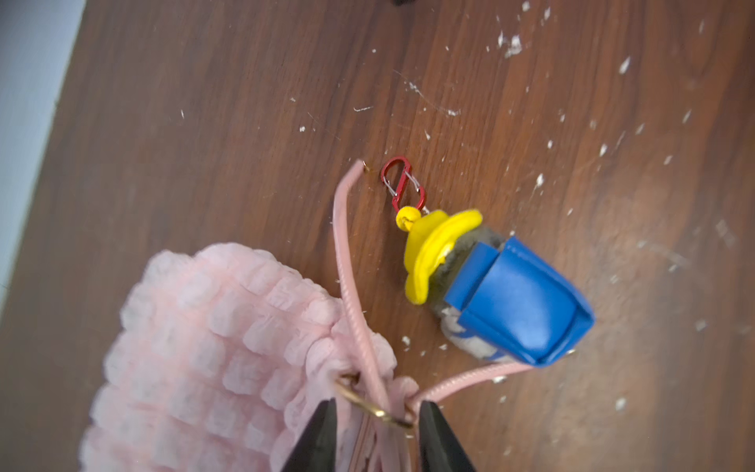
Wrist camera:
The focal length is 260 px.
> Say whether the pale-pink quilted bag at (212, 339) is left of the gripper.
Yes
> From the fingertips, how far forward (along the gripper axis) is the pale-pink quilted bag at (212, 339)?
3.6 centimeters
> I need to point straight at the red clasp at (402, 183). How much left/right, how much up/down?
Right by 1.7 centimeters; up by 4.3 centimeters
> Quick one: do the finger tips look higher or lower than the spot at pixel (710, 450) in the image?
Higher
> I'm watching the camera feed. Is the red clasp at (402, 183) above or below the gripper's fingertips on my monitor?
Above
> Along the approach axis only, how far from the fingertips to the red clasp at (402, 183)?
11.7 centimeters
